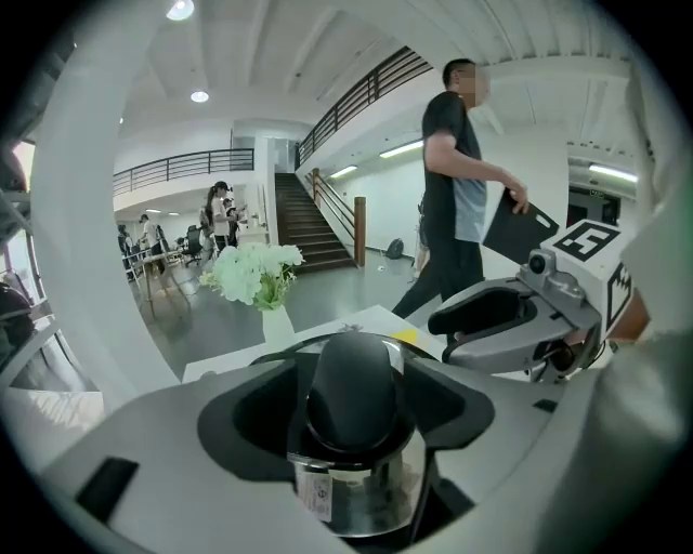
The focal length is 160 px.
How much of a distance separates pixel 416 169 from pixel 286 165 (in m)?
5.448

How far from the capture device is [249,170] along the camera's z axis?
4707mm

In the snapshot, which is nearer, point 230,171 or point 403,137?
point 403,137

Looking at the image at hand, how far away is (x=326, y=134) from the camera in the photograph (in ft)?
10.741

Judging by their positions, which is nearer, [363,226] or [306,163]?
[363,226]

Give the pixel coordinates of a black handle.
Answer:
(355, 384)

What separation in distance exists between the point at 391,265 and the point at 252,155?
20.472 ft

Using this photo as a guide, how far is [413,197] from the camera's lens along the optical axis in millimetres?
3133

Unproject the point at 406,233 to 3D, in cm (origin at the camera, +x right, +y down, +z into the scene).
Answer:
(128.1, -105.3, 349.4)

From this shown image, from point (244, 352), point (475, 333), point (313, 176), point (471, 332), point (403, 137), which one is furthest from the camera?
point (313, 176)

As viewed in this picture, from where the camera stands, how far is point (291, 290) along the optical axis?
2186 millimetres

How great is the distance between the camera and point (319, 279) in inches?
98.93

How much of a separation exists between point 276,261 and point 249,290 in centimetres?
6.9

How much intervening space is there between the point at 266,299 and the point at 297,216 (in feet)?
12.575

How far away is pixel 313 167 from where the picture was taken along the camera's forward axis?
13.162 ft

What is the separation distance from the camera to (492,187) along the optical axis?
6.118ft

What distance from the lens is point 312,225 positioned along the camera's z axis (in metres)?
3.557

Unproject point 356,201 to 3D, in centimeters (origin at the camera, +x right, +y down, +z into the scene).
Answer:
(12.7, -137.7, 271.3)
